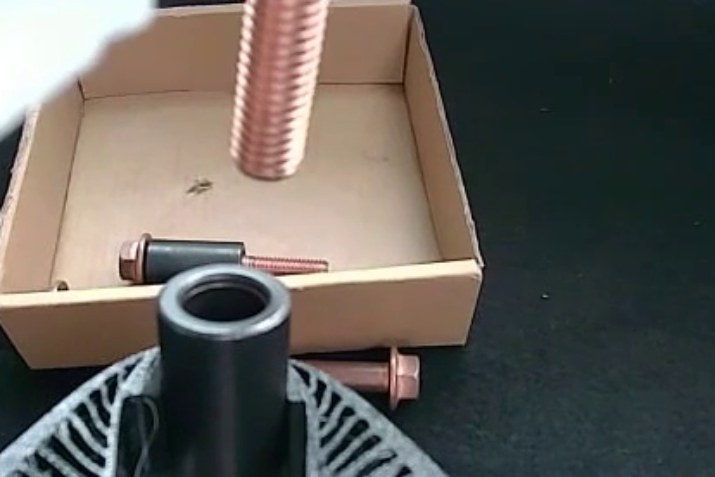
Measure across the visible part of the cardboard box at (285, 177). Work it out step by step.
Actual size ≈ 15.8 cm
Opposite edges: (7, 194), (458, 168)
Apparent size = √((458 - 7)² + (194 - 168)²) = 452 px
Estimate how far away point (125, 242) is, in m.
0.283
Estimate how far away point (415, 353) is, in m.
0.275
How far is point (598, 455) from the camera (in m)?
0.247
